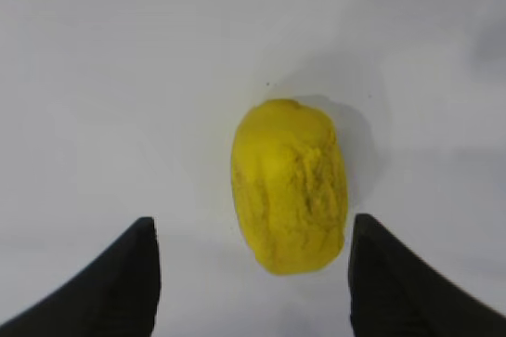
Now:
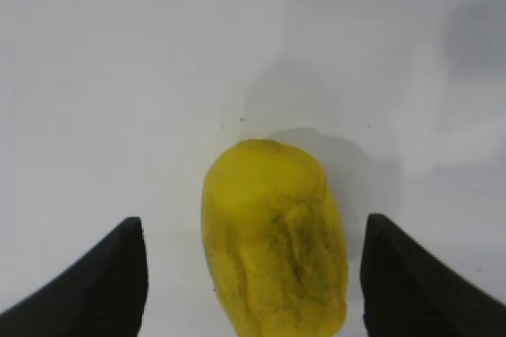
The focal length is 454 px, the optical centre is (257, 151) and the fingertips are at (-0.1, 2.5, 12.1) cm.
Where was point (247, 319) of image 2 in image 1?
[266, 239]
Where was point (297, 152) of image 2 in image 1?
[313, 110]
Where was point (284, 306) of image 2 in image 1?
[296, 229]
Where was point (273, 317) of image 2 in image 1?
[287, 237]
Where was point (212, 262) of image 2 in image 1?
[239, 193]
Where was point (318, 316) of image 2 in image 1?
[322, 239]
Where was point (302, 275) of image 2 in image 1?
[312, 205]
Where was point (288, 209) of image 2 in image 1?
[306, 152]
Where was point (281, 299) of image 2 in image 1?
[295, 223]
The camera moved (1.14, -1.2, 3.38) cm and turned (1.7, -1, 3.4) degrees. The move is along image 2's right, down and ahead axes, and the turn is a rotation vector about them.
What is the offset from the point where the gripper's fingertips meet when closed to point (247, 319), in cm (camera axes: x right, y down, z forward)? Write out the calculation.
Same point in image 1: (266, 239)
Lens distortion: small
With the camera's turn undone = (266, 239) rotated by (-1.7, 1, -3.4) degrees = (280, 252)
Disparity in y = 252 - 319 = -67 px
Pixels from centre = 252 - 151 = 101 px
Depth = (focal length * move down - pixels from centre * move ahead) / disparity = (454 * (-1.2) - 101 * 3.38) / (-67) = (-544.8 - 341.38) / (-67) = -886.18 / (-67) = 13.2 cm
Right of the camera = (x - centre x) * depth / focal length = (247 - 257) * 13.2 / 454 = -0.3 cm
Down from the camera = (y - centre y) * depth / focal length = (319 - 151) * 13.2 / 454 = 4.9 cm
From the fingertips = (right, down, depth) - fingertips = (-0.3, 4.9, 13.2) - (-0.1, 2.5, 12.1) = (-0.2, 2.4, 1.1) cm
Between the fingers? no
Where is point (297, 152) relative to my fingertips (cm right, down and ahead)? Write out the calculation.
Same point in image 1: (313, 110)
Lens distortion: small
With the camera's turn undone = (313, 110) rotated by (-1.7, 1, -3.4) degrees = (319, 120)
Disparity in y = 120 - 152 = -32 px
Pixels from centre = 120 - 151 = -31 px
Depth = (focal length * move down - pixels from centre * move ahead) / disparity = (454 * (-1.2) - (-31) * 3.38) / (-32) = (-544.8 - (-104.78)) / (-32) = -440.02 / (-32) = 13.8 cm
Right of the camera = (x - centre x) * depth / focal length = (297 - 257) * 13.8 / 454 = 1.2 cm
Down from the camera = (y - centre y) * depth / focal length = (152 - 151) * 13.8 / 454 = 0.0 cm
From the fingertips = (right, down, depth) - fingertips = (1.2, 0.0, 13.8) - (-0.1, 2.5, 12.1) = (1.3, -2.5, 1.7) cm
Between the fingers? no
